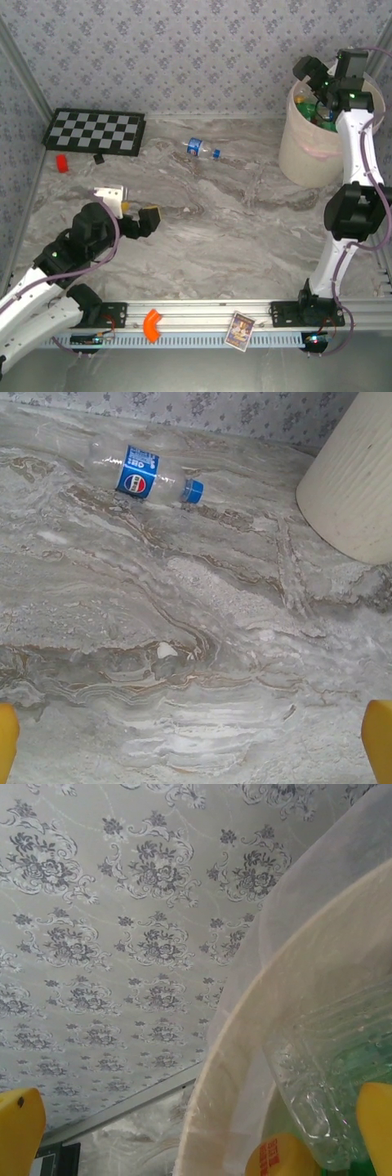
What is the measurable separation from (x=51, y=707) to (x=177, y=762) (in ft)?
0.39

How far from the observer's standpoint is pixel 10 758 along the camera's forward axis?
0.09 m

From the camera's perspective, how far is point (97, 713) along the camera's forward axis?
0.961 feet

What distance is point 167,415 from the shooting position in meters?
0.64

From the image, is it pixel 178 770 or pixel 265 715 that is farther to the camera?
pixel 265 715

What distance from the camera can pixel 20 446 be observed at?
1.459 feet

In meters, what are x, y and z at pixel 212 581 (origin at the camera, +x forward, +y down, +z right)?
(0.436, -0.008, 0.020)

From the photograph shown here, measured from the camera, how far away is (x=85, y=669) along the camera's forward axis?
31.1 cm

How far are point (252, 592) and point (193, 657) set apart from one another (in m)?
0.14

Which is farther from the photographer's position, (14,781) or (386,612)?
(386,612)

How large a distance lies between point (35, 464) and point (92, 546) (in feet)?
0.48

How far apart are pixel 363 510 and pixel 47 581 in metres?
0.45

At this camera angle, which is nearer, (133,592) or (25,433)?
(133,592)

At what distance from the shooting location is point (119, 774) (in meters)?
0.27

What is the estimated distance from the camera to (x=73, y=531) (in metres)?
0.40

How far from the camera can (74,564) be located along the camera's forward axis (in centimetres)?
37.1

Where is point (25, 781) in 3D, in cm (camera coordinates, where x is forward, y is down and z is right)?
(24.6, 14.3, -12.6)

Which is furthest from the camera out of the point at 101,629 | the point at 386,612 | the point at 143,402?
the point at 143,402

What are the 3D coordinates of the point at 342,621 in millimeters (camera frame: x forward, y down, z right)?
(486, 46, 204)

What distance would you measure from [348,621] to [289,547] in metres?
0.14

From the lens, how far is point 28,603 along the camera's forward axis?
326 millimetres

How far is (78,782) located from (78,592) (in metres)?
0.18

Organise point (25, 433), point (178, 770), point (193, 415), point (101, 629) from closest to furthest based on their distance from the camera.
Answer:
point (178, 770)
point (101, 629)
point (25, 433)
point (193, 415)
